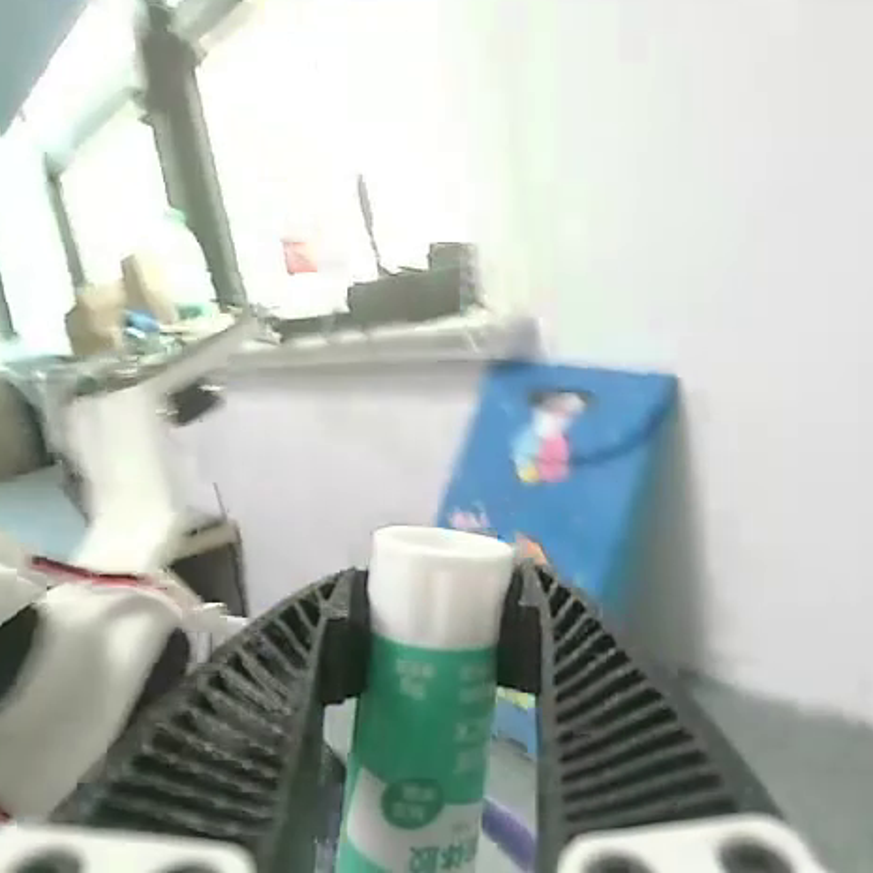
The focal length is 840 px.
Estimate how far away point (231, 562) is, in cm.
133.0
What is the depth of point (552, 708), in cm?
9.6
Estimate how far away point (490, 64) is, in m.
0.667
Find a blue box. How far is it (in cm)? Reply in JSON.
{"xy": [571, 490], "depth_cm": 60.6}
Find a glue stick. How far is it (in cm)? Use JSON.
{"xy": [425, 706], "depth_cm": 11.3}
